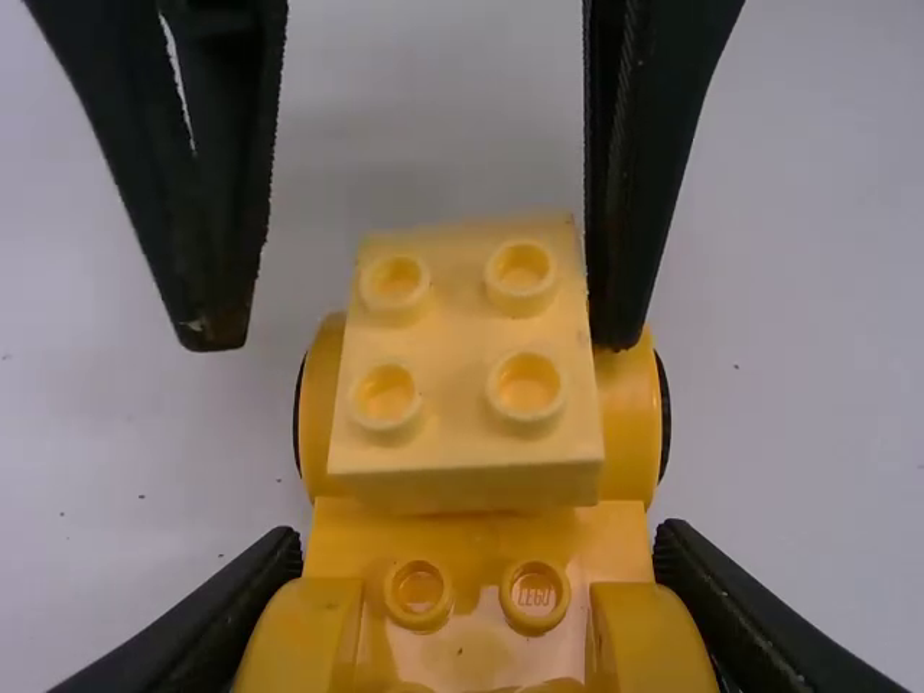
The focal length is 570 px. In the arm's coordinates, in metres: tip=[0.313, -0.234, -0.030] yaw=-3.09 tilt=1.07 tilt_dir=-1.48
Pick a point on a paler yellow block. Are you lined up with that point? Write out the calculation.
Paler yellow block: at (469, 368)
Going straight down, the gripper lands at: (477, 556)
Error right in the image ~ 0.002 m
Error up in the image ~ 0.012 m
Image right, in the arm's axes = (cos(yaw), sin(yaw)) = (cos(-3.09), sin(-3.09)) = (-0.999, -0.052)
Image up, in the arm's axes = (-sin(yaw), cos(yaw)) = (0.052, -0.999)
Move = error right * image right + error up * image up = 0.002 * (-0.999, -0.052) + 0.012 * (0.052, -0.999) = (-0.001, -0.012) m
Target = tip + move = (0.313, -0.234) + (-0.001, -0.012) = (0.312, -0.246) m
Distance to move = sqrt((-0.001)**2 + (-0.012)**2) = 0.012 m
Lined up (within 0.02 m)? 0.012 < 0.02, so yes
